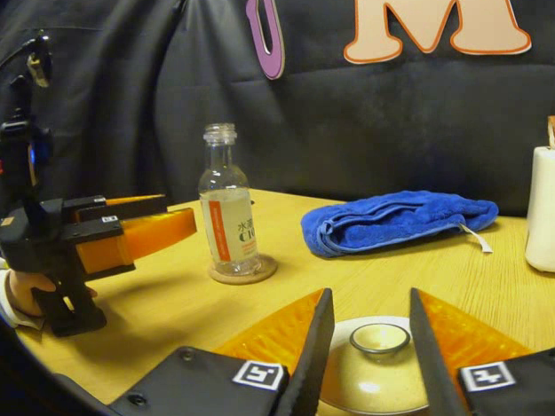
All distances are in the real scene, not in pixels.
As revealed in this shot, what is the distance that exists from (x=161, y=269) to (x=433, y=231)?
420 mm

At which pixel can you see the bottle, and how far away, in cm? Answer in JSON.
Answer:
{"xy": [227, 208], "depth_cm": 33.1}

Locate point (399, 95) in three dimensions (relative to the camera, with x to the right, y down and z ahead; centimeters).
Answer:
(23.3, -25.7, 48.9)

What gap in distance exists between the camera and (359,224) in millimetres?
419

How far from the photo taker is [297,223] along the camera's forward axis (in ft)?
1.82

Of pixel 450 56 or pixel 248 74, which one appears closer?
pixel 450 56

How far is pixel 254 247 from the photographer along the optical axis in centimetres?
36.3

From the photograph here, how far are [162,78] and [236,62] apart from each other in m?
0.30

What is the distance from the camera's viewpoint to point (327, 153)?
25.64 inches

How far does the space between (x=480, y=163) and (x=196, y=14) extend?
0.95 m

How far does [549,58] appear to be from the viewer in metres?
0.26

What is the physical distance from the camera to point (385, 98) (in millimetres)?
511

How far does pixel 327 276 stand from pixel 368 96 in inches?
16.81

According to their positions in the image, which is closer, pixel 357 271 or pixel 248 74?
pixel 357 271

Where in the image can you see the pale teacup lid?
[373, 368]

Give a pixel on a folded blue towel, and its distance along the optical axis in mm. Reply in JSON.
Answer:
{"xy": [393, 220], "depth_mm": 449}

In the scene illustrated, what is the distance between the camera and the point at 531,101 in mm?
318

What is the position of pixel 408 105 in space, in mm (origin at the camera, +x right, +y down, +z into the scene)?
(250, -231, 486)

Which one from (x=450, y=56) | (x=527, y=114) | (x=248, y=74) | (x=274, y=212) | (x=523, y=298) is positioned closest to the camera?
(x=523, y=298)

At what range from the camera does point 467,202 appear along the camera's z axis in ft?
1.43

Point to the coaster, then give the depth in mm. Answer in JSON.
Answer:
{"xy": [248, 279], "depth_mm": 343}
